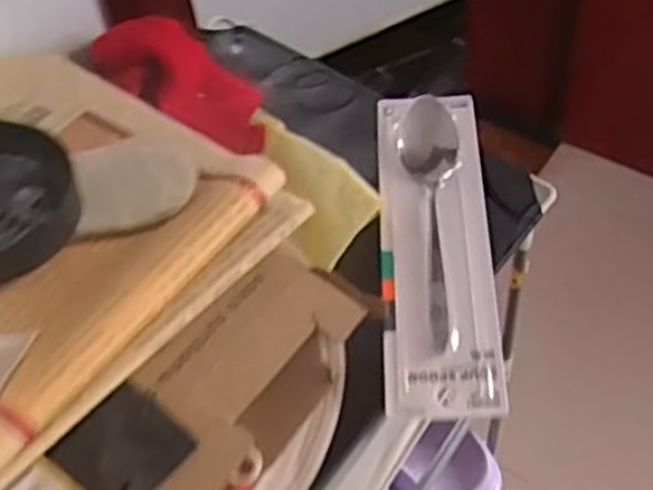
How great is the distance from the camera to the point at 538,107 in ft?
6.068

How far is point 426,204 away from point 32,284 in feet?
0.739

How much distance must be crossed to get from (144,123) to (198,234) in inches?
3.95

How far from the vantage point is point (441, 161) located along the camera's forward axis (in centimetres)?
51.0

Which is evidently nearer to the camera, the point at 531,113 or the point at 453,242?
the point at 453,242

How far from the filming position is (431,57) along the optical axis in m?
2.147

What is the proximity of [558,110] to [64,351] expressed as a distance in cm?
158.9

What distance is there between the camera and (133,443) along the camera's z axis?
0.383 m

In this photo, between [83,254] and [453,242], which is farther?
[453,242]

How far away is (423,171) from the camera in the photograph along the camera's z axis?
0.518m

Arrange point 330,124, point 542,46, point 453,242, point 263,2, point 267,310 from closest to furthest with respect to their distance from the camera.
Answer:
point 267,310
point 453,242
point 330,124
point 542,46
point 263,2

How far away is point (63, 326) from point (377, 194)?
7.99 inches

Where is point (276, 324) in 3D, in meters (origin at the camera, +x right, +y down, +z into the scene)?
(-0.024, 0.039, 0.417)

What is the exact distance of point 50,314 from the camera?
0.414 m

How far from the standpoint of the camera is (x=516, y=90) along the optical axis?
191.4cm

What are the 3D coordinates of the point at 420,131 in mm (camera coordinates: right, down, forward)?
(60, -72, 530)

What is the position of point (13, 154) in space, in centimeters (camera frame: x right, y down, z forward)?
(-16.4, -4.8, 47.1)

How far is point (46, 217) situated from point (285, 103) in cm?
19.1

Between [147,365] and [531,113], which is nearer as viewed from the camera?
[147,365]

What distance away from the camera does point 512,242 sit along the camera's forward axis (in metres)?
0.500

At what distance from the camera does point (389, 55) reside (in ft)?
7.360

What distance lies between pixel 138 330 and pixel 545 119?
5.292 ft

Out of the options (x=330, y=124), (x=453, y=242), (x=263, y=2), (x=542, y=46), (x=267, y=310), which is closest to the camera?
(x=267, y=310)
